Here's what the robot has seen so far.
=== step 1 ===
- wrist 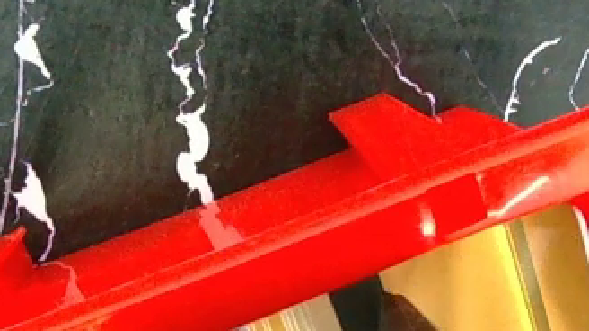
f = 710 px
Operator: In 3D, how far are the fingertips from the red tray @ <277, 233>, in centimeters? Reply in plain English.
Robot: The red tray @ <277, 233> is located 5.9 cm from the end effector's fingertips.
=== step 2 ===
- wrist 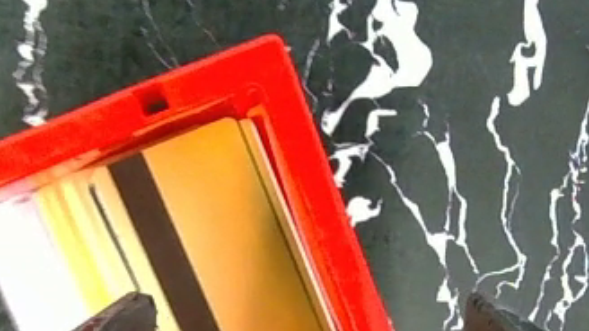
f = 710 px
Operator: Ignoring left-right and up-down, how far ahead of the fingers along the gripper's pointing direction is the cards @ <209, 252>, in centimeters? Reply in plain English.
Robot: The approach-axis offset between the TCP and the cards @ <209, 252> is 5.8 cm.
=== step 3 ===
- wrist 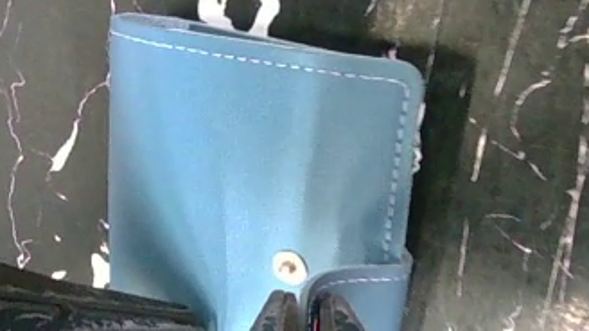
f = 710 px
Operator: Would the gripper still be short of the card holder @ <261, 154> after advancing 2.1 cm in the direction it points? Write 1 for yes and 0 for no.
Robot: 1
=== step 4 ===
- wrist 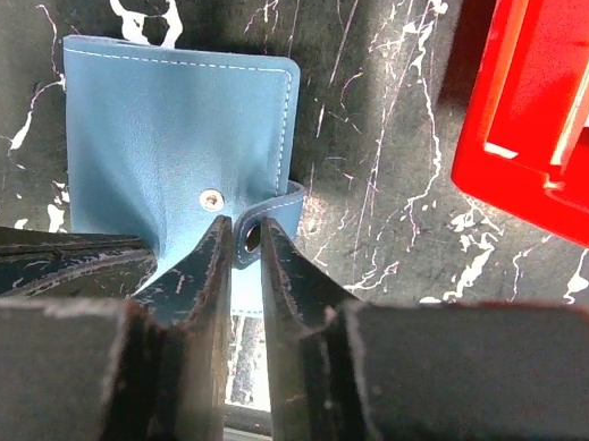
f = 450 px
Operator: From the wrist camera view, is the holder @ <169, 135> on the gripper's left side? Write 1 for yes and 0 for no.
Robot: 1
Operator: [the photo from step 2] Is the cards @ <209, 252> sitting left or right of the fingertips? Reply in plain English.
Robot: The lateral correction needed for the cards @ <209, 252> is to the left.
